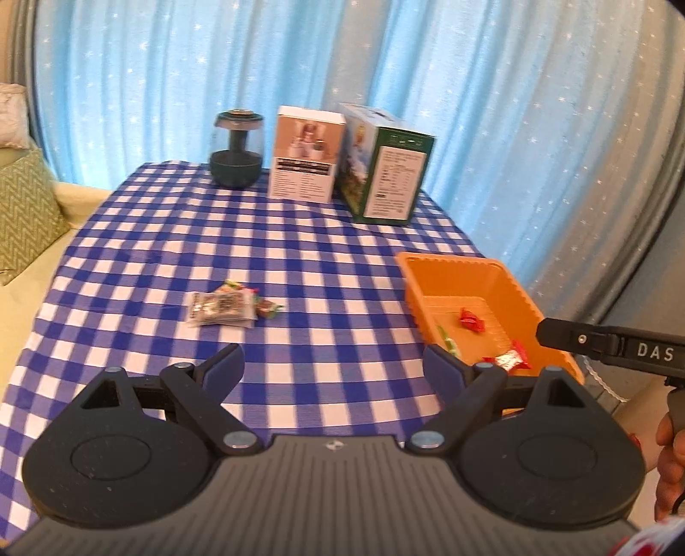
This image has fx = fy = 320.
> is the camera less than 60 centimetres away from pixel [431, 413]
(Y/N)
Y
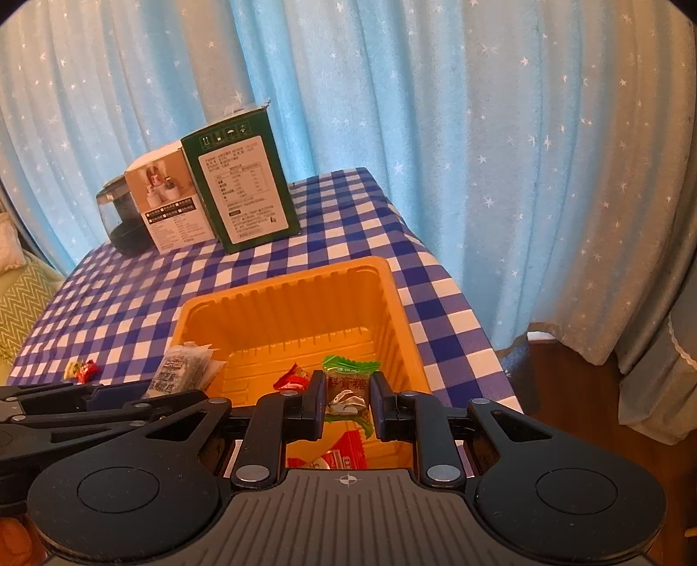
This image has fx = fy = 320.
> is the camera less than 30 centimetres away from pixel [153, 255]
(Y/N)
N
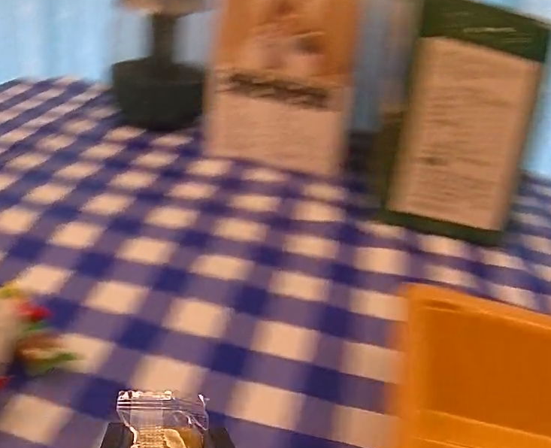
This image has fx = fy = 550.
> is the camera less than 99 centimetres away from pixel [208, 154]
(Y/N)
Y
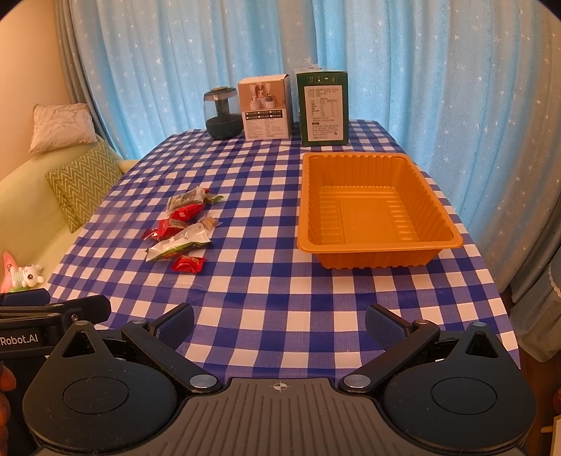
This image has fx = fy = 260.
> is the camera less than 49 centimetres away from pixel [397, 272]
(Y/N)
Y
